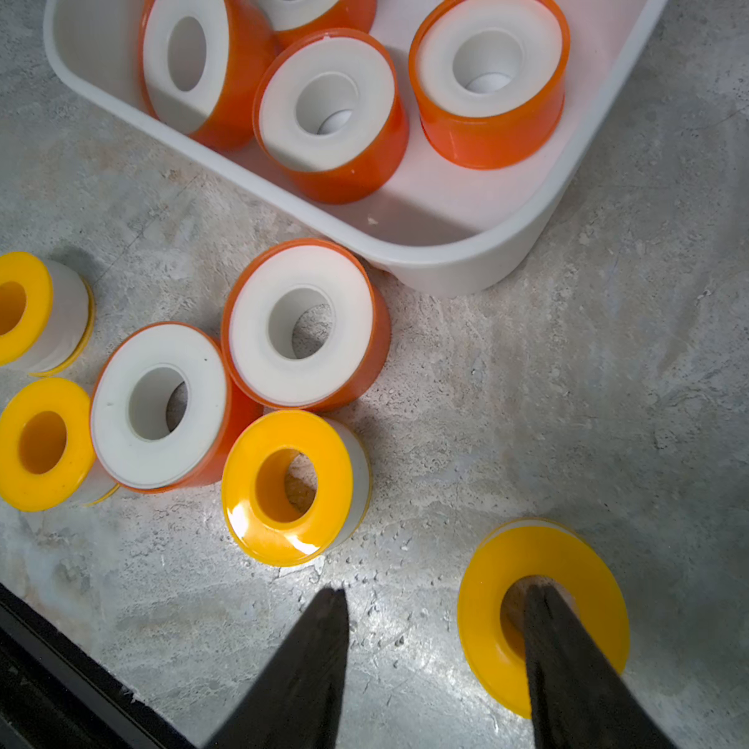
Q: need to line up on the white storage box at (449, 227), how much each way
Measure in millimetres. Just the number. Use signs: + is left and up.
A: -10, +55
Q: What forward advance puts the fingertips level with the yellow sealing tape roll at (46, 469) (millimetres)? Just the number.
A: 96
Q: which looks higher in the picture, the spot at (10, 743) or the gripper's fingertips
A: the gripper's fingertips
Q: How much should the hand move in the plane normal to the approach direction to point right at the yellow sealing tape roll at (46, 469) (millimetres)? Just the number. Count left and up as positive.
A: +183, -42
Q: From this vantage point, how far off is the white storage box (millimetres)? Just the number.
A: 199
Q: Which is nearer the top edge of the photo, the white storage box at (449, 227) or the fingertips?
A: the white storage box at (449, 227)
